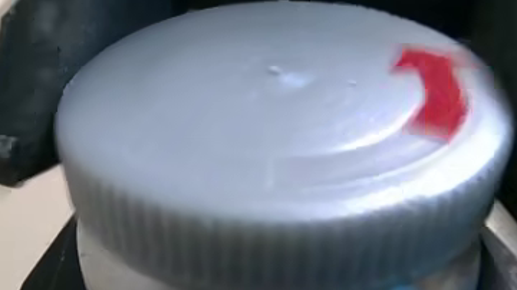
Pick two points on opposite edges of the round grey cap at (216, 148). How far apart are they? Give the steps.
Actual size ≈ 5.4 cm
Edge pixels: (58, 144), (506, 158)
Size in the image = √((506 − 58)² + (158 − 144)²) = 448 px
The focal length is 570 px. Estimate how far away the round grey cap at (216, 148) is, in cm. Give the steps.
Distance = focal length × actual size ÷ size in the image = 570 × 5.4 ÷ 448 = 6.9 cm
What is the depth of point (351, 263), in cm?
6.2
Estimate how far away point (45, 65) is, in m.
0.08
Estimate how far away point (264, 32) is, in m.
0.09
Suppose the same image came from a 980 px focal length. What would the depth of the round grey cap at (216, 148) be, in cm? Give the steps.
Distance = focal length × actual size ÷ size in the image = 980 × 5.4 ÷ 448 = 11.8 cm
